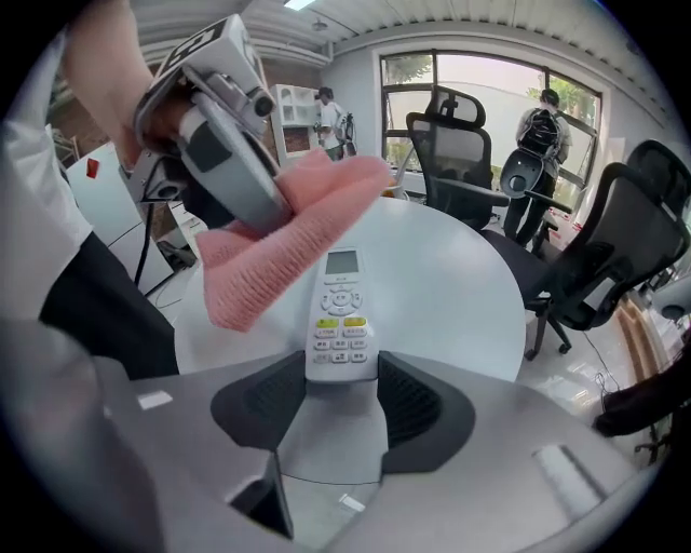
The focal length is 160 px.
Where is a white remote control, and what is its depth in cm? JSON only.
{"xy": [341, 350], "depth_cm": 9.1}
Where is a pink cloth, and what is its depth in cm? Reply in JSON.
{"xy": [248, 269], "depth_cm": 8.4}
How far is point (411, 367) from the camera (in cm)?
6.3
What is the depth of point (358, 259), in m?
0.160
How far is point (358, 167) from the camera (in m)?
0.096
